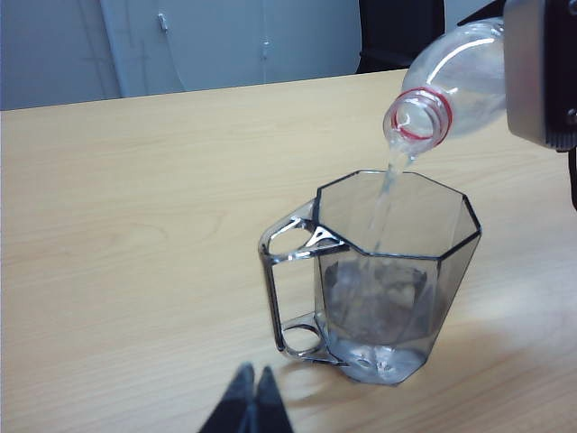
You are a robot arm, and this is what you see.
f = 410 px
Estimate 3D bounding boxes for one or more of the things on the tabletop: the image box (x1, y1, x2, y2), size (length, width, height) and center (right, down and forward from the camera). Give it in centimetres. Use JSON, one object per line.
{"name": "transparent gray pitcher", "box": [259, 170, 481, 385], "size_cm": [9.7, 6.9, 10.5], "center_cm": [4.0, 3.9, 22.8]}

